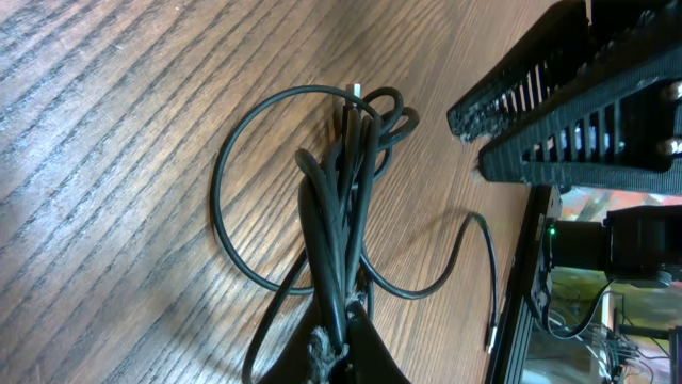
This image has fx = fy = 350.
In terms of distance to the camera, between the spot at pixel column 413, row 68 and the spot at pixel column 273, row 224 the larger belongs to the spot at pixel column 413, row 68.
In terms of distance to the camera, between the spot at pixel column 575, row 287 and the spot at pixel column 93, row 351 the larger belongs to the spot at pixel column 575, row 287.
In terms of distance to the camera, between the spot at pixel column 85, row 286 and the spot at pixel column 293, row 66 the larger belongs to the spot at pixel column 293, row 66.
